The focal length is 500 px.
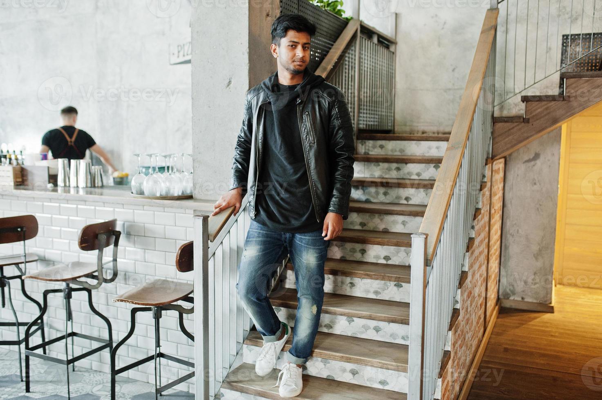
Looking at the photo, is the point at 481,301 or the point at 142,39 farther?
the point at 142,39

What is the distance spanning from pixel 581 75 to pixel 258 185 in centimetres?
267

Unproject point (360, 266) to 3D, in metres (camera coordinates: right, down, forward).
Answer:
(0.37, 0.41, 3.11)

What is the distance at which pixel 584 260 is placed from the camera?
626 centimetres

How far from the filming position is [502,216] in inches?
216

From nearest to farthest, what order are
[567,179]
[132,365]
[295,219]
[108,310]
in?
1. [295,219]
2. [132,365]
3. [108,310]
4. [567,179]

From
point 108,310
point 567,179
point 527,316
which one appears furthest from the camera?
point 567,179

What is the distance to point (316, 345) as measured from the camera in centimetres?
276

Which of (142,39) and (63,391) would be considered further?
(142,39)

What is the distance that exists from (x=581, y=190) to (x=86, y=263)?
5.69m

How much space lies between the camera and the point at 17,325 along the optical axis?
3.74m

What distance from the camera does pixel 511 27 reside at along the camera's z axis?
5.12m

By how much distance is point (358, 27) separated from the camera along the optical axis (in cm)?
409

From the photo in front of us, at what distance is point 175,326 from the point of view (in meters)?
3.56

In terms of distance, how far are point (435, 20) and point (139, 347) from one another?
441cm

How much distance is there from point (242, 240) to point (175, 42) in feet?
14.2

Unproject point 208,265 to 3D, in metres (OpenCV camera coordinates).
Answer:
(-0.48, 0.34, 2.59)

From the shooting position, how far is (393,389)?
2562 millimetres

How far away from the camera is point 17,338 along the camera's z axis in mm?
3994

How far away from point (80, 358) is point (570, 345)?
13.3ft

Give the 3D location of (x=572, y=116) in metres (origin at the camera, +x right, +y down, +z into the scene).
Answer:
(2.07, -0.64, 3.81)

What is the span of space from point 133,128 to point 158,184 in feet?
12.0

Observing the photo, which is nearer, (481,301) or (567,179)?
(481,301)
